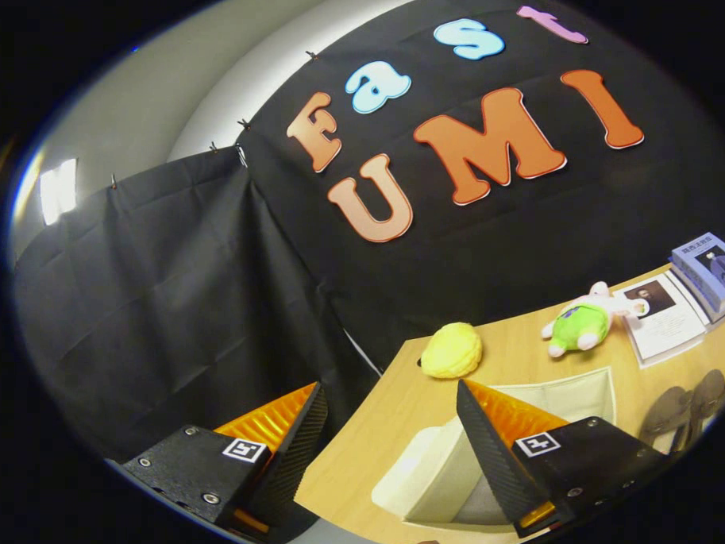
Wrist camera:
(1) Estimate the camera's range to the wooden table @ (383, 437).
1) 25.6cm
2) 50.8cm
Solution: 2
(2) camera to the yellow plush ball @ (452, 350) distance pls
1) 56.2cm
2) 26.9cm
Solution: 1
(3) Work out whether the spot at pixel (356, 278) or the spot at pixel (482, 378) is the more distant one.
1) the spot at pixel (356, 278)
2) the spot at pixel (482, 378)
Solution: 1
(4) How far does the yellow plush ball @ (452, 350) sit from the spot at pixel (530, 307)?
1) 137.6cm
2) 35.8cm
3) 87.9cm
4) 56.1cm
Solution: 2
(5) Of the spot at pixel (361, 353) and the spot at pixel (583, 271), which sits deeper in the scene?
1) the spot at pixel (361, 353)
2) the spot at pixel (583, 271)
Solution: 1
(6) From the camera, how far is the spot at pixel (322, 155)?
1) 85.8cm
2) 45.2cm
3) 162.8cm
Solution: 1
(7) How long would a straight line from the spot at pixel (583, 271) to the wooden table @ (383, 437) be?
1) 143.9cm
2) 516.1cm
3) 272.6cm
4) 76.0cm
Solution: 4
